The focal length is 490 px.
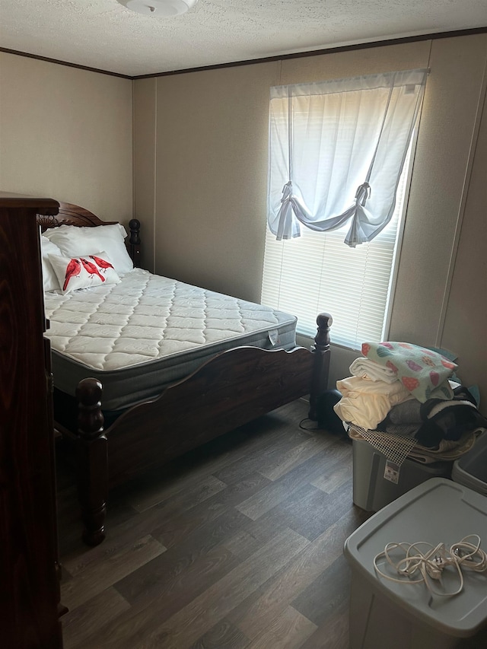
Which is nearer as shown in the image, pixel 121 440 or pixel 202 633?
pixel 202 633

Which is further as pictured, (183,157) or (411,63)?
(183,157)

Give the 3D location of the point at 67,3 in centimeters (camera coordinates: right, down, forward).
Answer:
(-85, -155, 236)

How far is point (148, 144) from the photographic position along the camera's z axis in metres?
4.13

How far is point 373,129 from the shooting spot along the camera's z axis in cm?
274

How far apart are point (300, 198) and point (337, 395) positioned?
1268mm

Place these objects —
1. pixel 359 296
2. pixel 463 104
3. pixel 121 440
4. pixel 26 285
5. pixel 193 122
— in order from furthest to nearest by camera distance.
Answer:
pixel 193 122 > pixel 359 296 > pixel 463 104 > pixel 121 440 > pixel 26 285

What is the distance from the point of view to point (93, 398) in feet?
6.10

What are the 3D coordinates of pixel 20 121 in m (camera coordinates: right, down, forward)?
(-1.62, -1.48, 3.55)

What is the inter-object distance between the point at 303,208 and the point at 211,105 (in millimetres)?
1185

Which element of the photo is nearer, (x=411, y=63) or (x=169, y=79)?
(x=411, y=63)

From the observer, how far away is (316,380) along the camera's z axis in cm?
306

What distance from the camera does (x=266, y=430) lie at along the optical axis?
3006 mm

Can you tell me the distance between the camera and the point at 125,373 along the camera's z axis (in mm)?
2152

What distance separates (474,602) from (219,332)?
172 centimetres

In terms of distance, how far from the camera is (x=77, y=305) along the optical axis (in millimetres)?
3033

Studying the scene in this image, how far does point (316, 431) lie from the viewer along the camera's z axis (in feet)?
10.00

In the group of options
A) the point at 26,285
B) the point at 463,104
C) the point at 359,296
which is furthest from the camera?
the point at 359,296

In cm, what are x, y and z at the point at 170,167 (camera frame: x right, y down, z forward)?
(-60, -129, 401)

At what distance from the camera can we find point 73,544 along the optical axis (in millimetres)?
2002

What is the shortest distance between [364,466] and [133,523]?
3.51 feet

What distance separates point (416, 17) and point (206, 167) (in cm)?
185

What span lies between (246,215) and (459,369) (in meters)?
1.80
